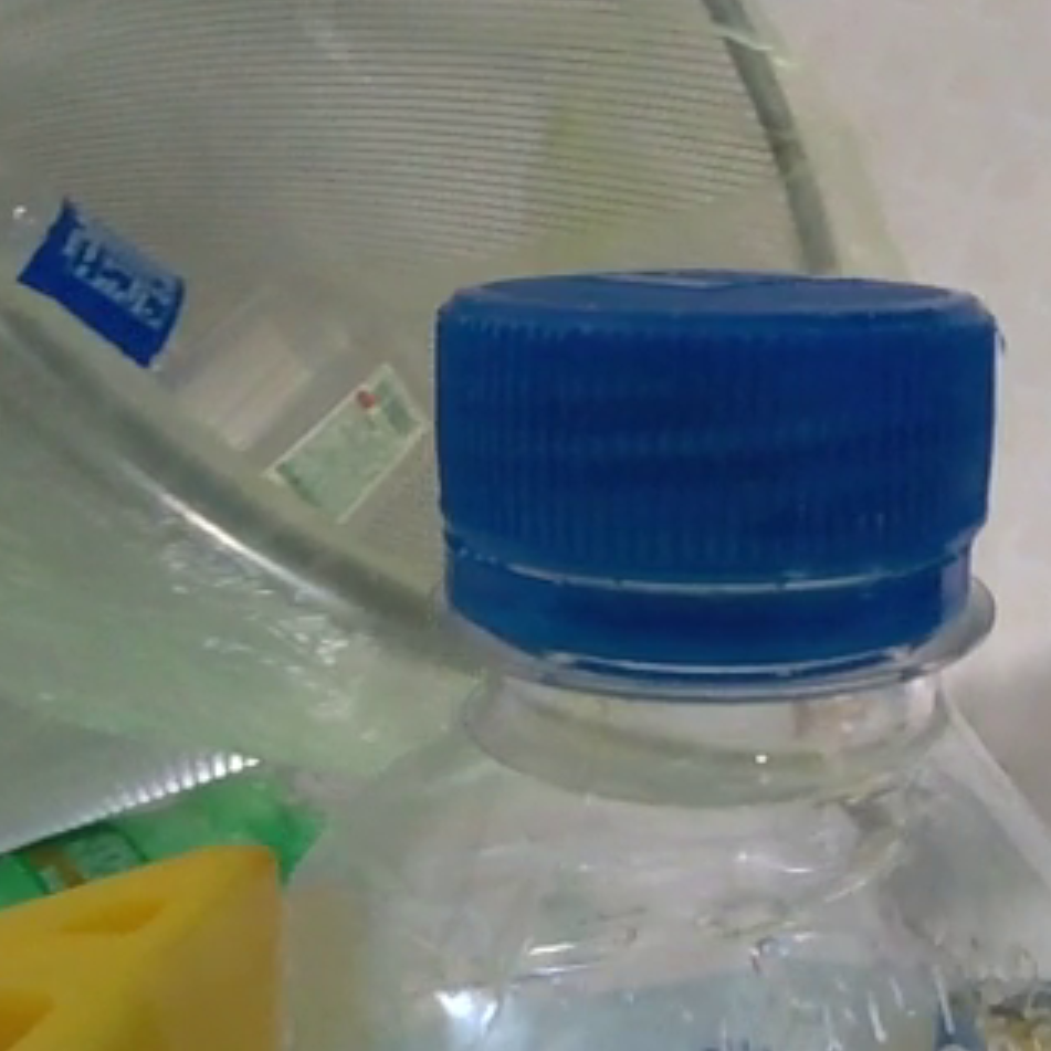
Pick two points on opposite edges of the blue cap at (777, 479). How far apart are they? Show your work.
Real size ≈ 3.6 cm
Edges: (439, 479), (989, 479)
Size in pixels = 989 - 439 = 550 px
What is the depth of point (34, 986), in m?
0.07
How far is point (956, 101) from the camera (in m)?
0.78
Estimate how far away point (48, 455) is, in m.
0.15
